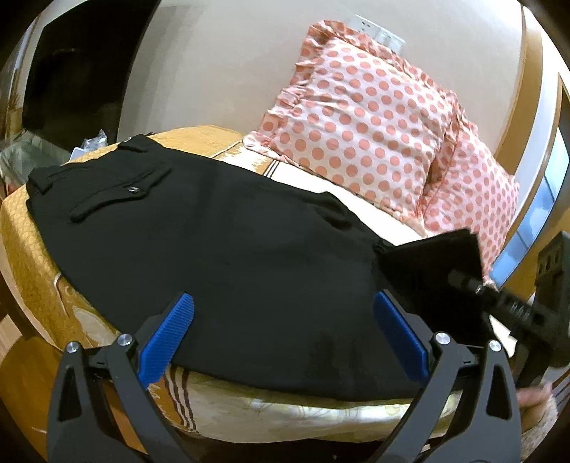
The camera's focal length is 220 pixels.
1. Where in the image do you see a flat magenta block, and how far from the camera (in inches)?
Flat magenta block not found.
